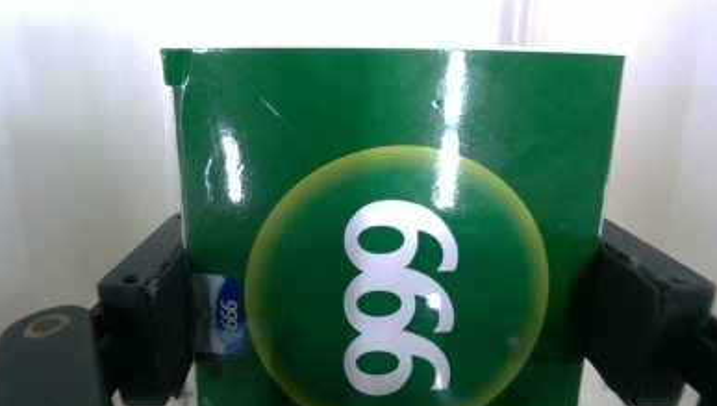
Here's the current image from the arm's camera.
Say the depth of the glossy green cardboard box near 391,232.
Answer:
7.3 centimetres
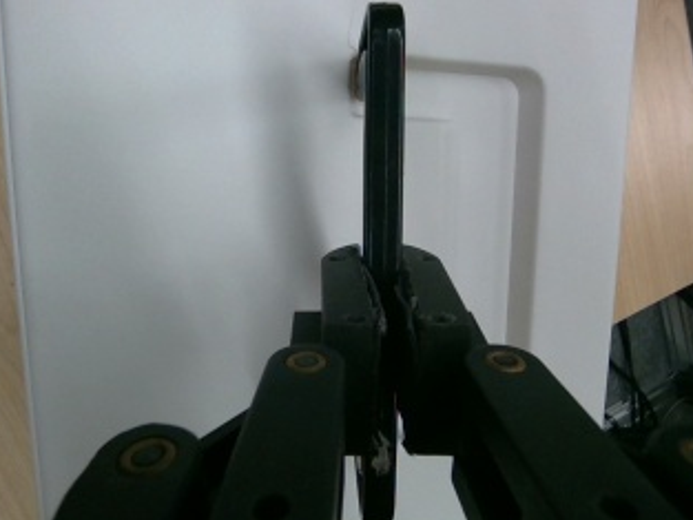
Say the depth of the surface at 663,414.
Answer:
125.2 centimetres
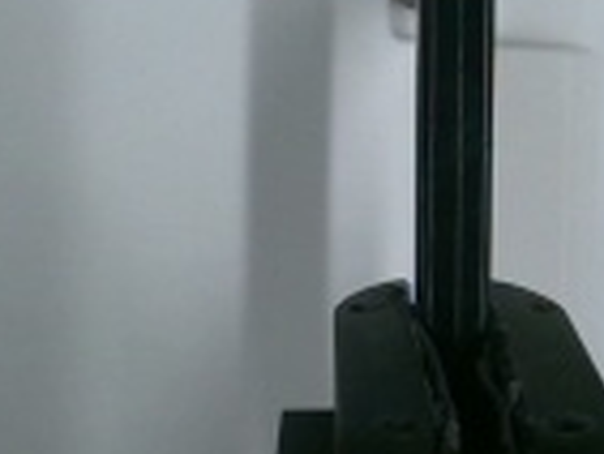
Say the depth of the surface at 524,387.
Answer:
8.2 centimetres
